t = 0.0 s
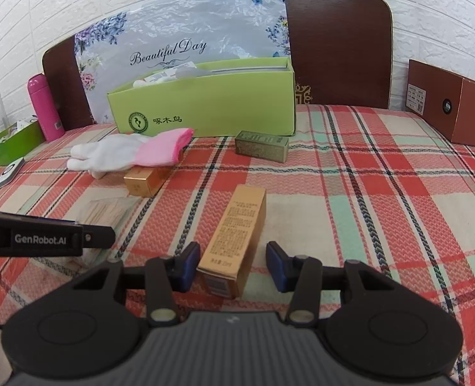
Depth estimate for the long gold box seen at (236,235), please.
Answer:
145 millimetres.
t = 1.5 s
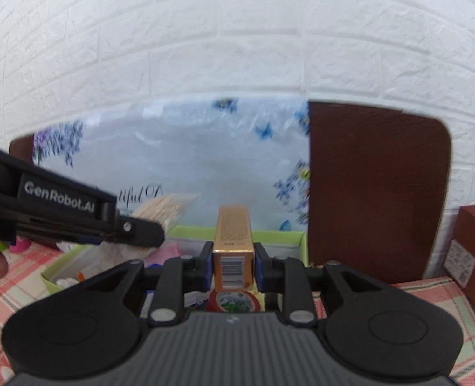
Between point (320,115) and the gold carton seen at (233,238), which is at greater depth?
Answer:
Point (320,115).
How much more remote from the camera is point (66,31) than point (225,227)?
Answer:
121 millimetres.
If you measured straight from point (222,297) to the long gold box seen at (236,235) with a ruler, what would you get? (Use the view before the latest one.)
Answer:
42 millimetres.
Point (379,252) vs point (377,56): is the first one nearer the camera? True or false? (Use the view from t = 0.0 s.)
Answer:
True.
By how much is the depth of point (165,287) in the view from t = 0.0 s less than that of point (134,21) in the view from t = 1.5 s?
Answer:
184 millimetres.
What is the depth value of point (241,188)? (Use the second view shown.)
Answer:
281 millimetres.
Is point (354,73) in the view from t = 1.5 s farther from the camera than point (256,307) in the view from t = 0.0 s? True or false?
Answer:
True.
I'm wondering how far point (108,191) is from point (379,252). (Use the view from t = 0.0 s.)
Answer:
283 millimetres.
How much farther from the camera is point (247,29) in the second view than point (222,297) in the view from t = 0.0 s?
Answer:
102 millimetres.
